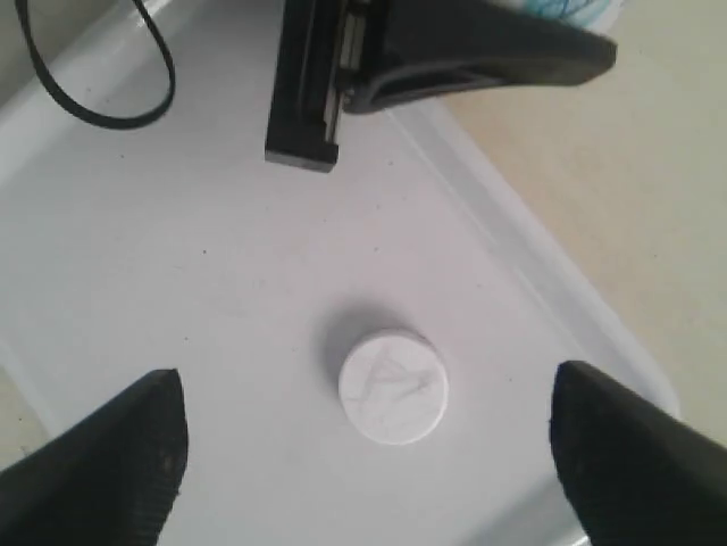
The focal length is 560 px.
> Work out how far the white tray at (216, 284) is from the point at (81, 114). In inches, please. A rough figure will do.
4
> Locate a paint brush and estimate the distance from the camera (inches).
no paint brush in this image
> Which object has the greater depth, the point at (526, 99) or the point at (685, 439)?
point at (526, 99)
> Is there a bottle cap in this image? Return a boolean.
true
